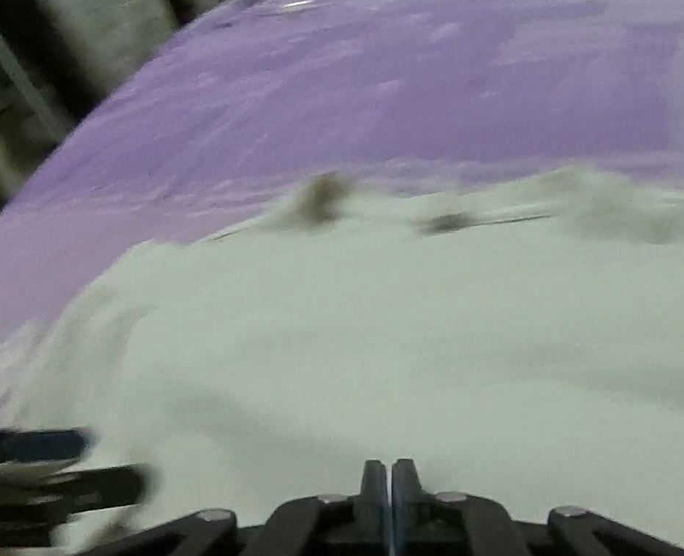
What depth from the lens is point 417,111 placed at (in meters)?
0.430

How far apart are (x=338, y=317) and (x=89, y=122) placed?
33.39 inches

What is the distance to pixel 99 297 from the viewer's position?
0.374 meters

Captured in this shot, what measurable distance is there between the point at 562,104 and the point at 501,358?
0.238m

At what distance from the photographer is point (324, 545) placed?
0.085 metres

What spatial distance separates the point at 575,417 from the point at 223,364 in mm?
166

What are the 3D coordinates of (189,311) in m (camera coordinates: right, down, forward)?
(-0.090, 0.018, 0.314)

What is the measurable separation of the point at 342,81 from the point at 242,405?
1.353 ft

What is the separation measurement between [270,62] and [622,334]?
64.6 centimetres

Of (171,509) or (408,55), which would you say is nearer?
(171,509)

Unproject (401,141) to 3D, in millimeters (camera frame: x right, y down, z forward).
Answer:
(44, -104, 403)

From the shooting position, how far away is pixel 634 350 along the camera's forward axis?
17.7 centimetres

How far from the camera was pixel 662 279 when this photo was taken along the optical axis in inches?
7.85

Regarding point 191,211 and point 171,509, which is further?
point 191,211

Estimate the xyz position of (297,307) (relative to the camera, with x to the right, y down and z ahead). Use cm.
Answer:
(-2.3, 1.5, 27.5)

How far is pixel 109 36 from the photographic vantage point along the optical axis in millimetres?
1630

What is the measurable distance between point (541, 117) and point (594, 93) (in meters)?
0.048

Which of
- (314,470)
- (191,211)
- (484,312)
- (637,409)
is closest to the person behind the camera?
(637,409)

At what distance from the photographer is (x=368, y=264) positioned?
27.9 centimetres

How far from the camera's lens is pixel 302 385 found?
22.8 centimetres

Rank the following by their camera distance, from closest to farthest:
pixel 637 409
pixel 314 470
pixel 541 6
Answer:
pixel 637 409, pixel 314 470, pixel 541 6

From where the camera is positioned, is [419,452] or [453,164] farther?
[453,164]

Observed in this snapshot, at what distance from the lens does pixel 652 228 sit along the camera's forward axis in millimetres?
226
